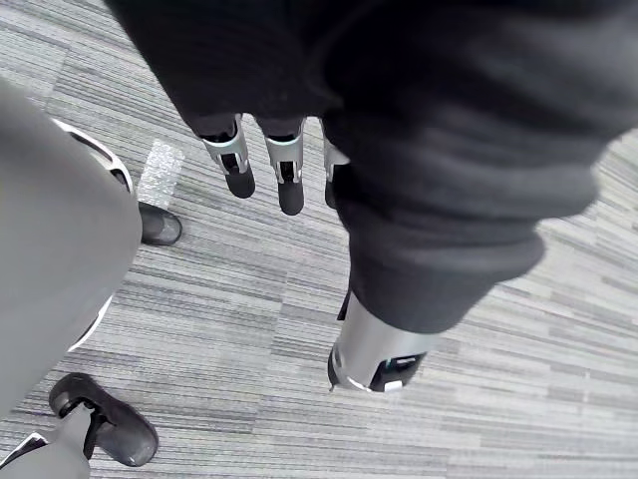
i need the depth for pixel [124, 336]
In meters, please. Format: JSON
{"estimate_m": 0.506}
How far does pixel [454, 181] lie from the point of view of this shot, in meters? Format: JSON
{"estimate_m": 0.061}
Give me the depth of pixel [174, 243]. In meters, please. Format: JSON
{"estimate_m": 0.534}
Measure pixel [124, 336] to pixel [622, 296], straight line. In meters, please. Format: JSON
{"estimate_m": 1.335}
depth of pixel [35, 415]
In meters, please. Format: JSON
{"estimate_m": 0.464}
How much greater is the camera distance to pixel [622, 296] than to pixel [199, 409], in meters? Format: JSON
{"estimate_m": 0.400}
